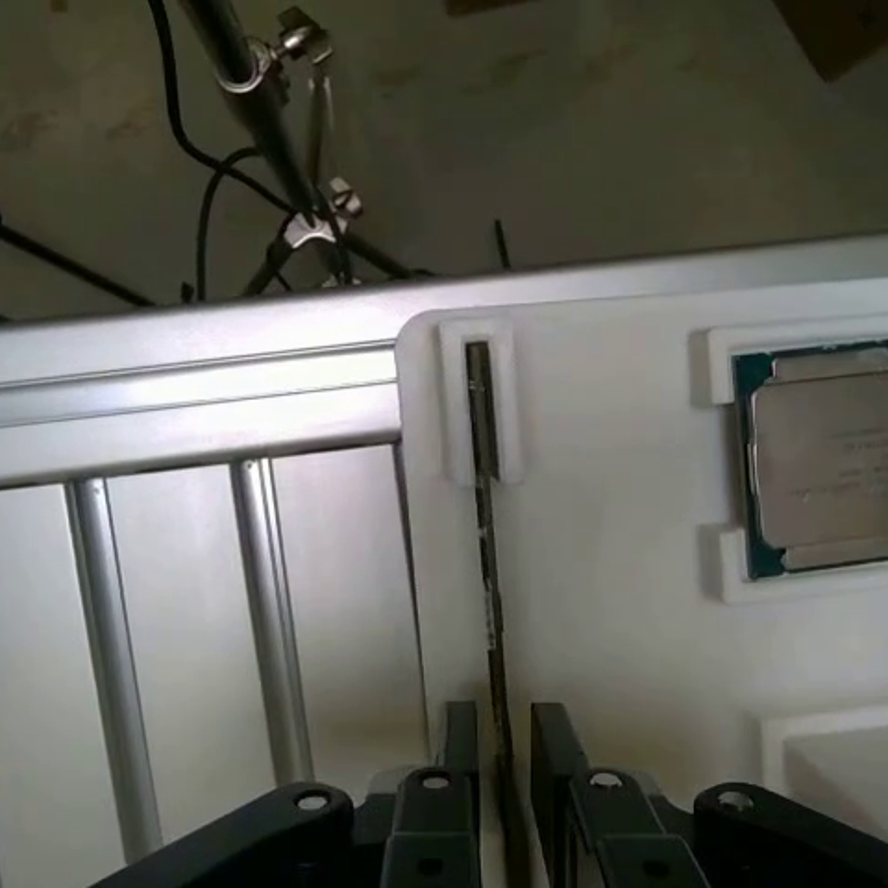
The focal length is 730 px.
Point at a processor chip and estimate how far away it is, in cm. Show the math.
Pixel: (833, 424)
Endpoints: (823, 348), (845, 565)
Size in pixels = sqrt((845 - 823)^2 + (565 - 348)^2) = 218 px
True size: about 5.1 cm
Distance from the camera = focal length * true size / size in pixels = 730 * 5.1 / 218 = 17.1 cm
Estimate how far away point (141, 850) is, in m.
0.181
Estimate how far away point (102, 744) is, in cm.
17.9
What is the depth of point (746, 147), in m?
1.031
